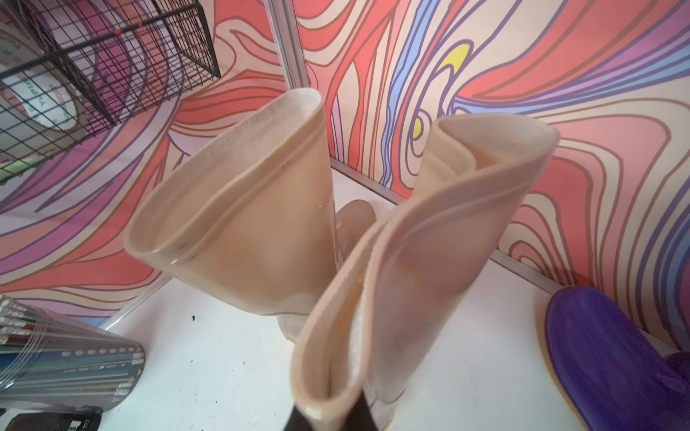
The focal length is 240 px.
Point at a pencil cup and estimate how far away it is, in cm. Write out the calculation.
Position in the image: (71, 366)
Endpoints: (67, 411), (73, 319)
Size in the image = √((73 − 67)² + (411 − 319)²) = 92 px
True size ≈ 10.4 cm
Distance = focal length × true size ÷ size in the image = 240 × 10.4 ÷ 92 = 27.1 cm
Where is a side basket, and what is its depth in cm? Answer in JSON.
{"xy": [111, 56], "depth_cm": 31.4}
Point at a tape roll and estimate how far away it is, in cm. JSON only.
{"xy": [48, 97], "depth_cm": 21.5}
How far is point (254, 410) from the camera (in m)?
0.301
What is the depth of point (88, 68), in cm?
30.9
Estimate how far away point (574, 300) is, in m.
0.277
